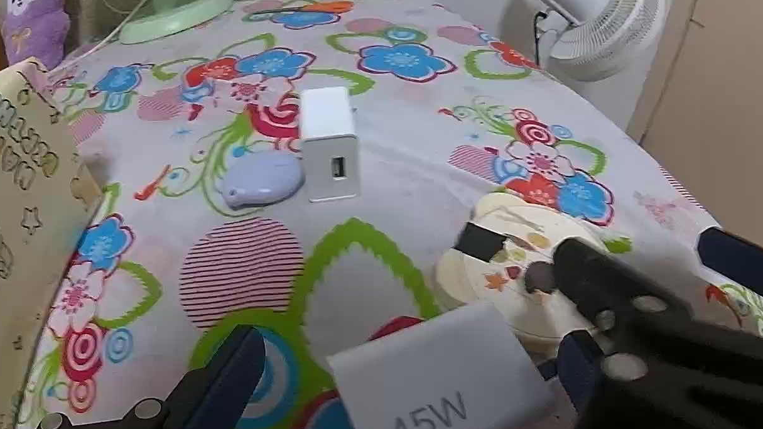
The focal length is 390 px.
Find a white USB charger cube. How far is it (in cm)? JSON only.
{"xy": [329, 148], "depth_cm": 16.5}
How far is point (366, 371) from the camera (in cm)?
10.3
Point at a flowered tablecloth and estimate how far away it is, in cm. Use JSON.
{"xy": [404, 173], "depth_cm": 20.1}
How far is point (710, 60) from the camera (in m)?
0.761
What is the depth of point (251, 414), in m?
0.113
